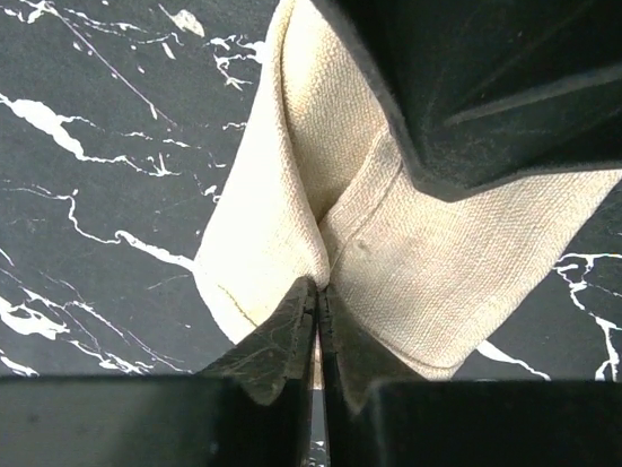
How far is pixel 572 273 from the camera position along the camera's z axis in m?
0.149

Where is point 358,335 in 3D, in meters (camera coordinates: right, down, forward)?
(0.010, 0.020, 0.098)

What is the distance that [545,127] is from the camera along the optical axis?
0.277 ft

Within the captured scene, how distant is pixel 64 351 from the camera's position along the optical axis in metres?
0.256

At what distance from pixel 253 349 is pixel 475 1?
6.7 centimetres

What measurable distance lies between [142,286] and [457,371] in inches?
5.25

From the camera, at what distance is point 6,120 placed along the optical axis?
0.171 meters

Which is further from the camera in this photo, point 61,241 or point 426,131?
point 61,241

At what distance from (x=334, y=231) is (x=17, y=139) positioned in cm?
12.2

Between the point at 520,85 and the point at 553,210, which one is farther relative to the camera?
the point at 553,210

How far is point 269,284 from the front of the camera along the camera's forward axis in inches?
6.04

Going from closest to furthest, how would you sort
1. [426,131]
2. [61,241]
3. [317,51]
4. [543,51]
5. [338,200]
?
[543,51] < [426,131] < [317,51] < [338,200] < [61,241]

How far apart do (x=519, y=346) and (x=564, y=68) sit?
134 millimetres

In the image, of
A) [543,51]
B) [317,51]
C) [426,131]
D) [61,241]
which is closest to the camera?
[543,51]

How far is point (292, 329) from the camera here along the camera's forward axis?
10.1cm

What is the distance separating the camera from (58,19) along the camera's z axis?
0.142 metres

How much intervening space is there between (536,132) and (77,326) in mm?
226

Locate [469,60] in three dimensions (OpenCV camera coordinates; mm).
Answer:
(24, -26, 73)

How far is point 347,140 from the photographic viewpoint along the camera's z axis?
0.128m

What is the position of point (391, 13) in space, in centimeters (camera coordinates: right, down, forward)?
(1.1, -3.1, 6.7)

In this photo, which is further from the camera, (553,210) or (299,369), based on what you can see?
(553,210)

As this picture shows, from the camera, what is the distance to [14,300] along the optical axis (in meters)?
0.239

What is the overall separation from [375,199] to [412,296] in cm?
3.3
